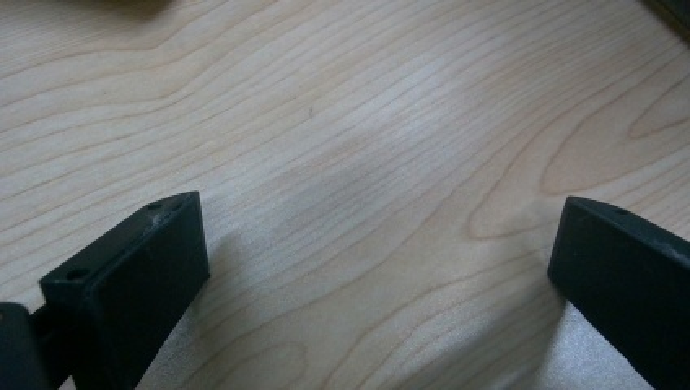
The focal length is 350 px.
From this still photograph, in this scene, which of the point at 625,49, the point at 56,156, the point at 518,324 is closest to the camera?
the point at 518,324

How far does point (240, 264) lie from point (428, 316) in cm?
5.2

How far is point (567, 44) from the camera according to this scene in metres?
0.13

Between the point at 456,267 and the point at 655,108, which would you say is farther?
the point at 655,108

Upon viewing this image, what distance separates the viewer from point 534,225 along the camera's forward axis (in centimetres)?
10.1

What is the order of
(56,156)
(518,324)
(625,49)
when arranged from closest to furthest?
1. (518,324)
2. (56,156)
3. (625,49)

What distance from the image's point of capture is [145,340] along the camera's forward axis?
6.3 centimetres

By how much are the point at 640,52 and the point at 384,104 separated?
9.9cm

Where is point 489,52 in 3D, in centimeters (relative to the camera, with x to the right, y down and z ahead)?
(5.3, -5.3, 13.0)

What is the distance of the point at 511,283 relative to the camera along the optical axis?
0.09 metres

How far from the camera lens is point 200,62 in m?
0.13

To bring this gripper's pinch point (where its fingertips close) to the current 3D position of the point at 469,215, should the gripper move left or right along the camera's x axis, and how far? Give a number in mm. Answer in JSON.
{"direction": "right", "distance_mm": 27}

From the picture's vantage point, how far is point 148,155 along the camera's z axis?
0.363 ft

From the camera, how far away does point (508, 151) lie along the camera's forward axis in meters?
0.11

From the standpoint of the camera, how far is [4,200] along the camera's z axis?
0.10m

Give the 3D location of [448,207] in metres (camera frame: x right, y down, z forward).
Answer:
(0.030, 0.003, 0.104)

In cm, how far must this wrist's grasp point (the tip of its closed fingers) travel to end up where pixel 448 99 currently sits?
4.8

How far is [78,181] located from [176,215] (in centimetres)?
5.7

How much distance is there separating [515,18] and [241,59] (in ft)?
0.35

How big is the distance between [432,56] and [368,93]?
30mm

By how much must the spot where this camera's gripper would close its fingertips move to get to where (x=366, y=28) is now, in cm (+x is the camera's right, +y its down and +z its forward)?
(-0.1, -7.1, 2.1)

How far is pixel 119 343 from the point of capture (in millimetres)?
57

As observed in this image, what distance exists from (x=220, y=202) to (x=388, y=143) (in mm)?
54

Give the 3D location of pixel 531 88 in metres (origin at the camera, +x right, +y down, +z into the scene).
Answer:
(0.065, -0.037, 0.123)

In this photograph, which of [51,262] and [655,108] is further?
[655,108]

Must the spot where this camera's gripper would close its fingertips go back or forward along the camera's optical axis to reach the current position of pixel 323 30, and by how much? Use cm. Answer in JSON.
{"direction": "forward", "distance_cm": 2.1}
